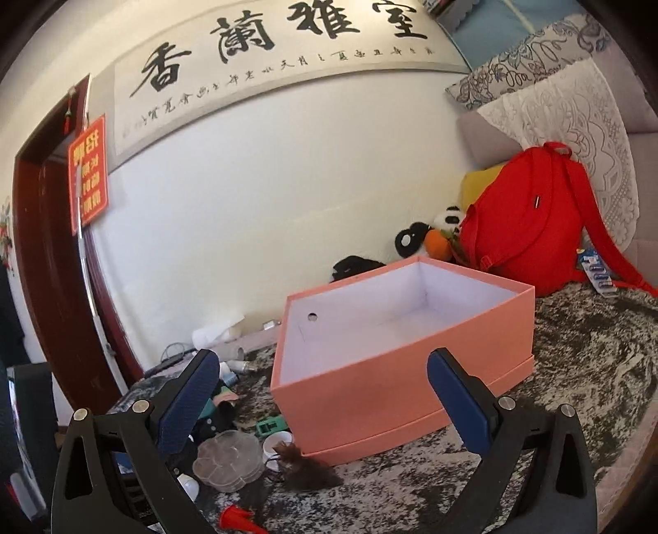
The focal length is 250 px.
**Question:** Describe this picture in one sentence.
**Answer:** A black gripper with blue pads reaches toward an open pink box on a cluttered, black-and-white patterned surface, with a red backpack behind it and a calligraphy scroll on the wall.

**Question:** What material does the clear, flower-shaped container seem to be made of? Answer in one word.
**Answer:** Plastic

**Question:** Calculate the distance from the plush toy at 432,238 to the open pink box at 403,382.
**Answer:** 57 centimetres.

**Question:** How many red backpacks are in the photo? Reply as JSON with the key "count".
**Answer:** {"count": 1}

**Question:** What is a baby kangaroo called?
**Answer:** A joey

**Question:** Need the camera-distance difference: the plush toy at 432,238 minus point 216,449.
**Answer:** 42 centimetres.

